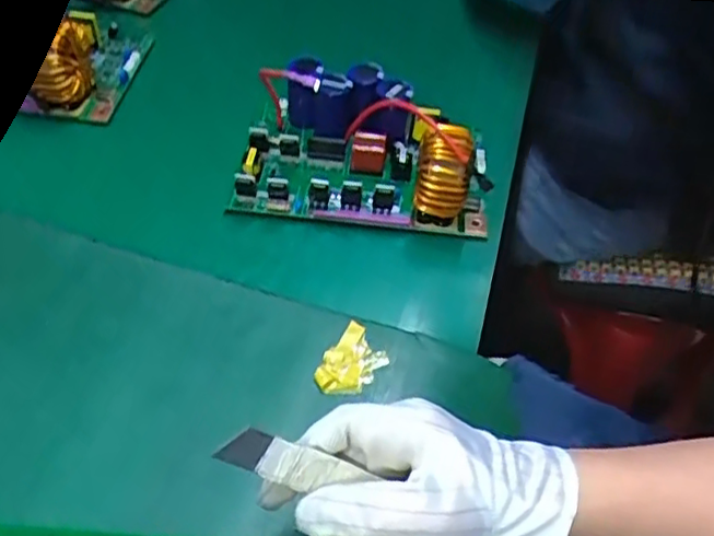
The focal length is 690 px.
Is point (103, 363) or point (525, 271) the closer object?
point (103, 363)

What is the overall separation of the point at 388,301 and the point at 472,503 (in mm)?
176

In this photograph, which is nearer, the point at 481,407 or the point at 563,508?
the point at 563,508

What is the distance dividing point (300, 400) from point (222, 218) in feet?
0.527

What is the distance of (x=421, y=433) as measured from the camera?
12.83 inches

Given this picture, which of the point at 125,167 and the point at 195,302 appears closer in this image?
the point at 195,302

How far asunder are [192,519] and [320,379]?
107 millimetres

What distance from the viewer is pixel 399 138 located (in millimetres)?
537

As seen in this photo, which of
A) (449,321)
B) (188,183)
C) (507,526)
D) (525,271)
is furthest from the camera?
(525,271)

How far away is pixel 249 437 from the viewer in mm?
304

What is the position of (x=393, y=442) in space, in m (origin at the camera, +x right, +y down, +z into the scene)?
(0.017, 0.082, 0.325)

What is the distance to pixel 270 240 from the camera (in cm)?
50.6

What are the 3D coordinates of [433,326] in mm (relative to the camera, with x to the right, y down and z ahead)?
(51, 39, 461)

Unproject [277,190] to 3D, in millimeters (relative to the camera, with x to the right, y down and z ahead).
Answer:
(-58, -56, 508)

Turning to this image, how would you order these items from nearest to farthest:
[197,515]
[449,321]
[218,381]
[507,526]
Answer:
[507,526] → [197,515] → [218,381] → [449,321]

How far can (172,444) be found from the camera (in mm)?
394

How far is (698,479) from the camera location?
361 millimetres

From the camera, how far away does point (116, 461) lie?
0.384 meters

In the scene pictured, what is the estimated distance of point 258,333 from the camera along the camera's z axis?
1.441 feet

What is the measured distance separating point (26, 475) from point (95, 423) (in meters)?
0.042

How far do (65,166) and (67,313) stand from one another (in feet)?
0.519

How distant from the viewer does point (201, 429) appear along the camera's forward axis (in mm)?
401

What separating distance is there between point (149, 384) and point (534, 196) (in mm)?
523
